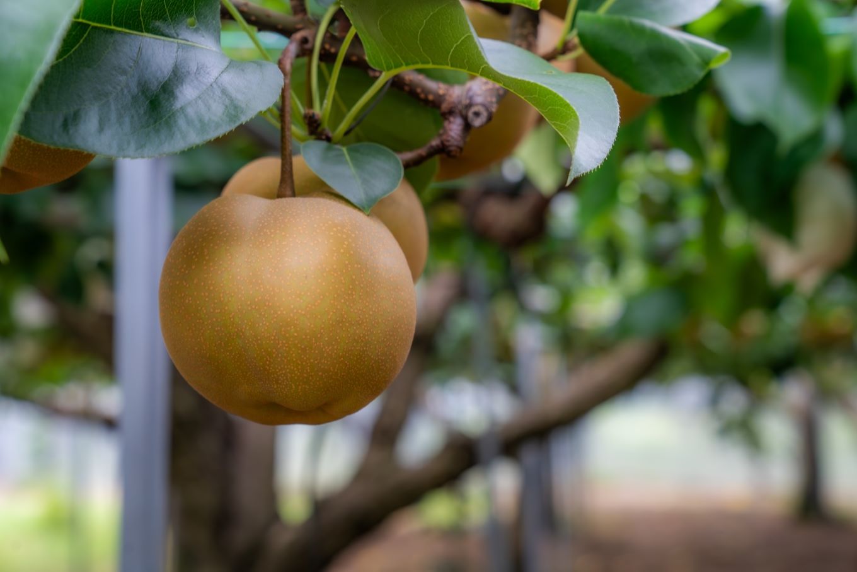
How much is the width of the ripe golden pear at pixel (288,307)? No need to be exact. Reply in plain English. The ripe golden pear at pixel (288,307) has a width of 3 inches.
What's the end-to-end length of the thin twig at pixel (285,123)? No need to be exact. Reply in plain English. The estimated length of the thin twig at pixel (285,123) is 2 inches.
Determine whether the green leaf at pixel (648,53) or the ripe golden pear at pixel (288,307) is closer to the camera. Reply in plain English. Depth-wise, of the green leaf at pixel (648,53) and the ripe golden pear at pixel (288,307), the nearer is the ripe golden pear.
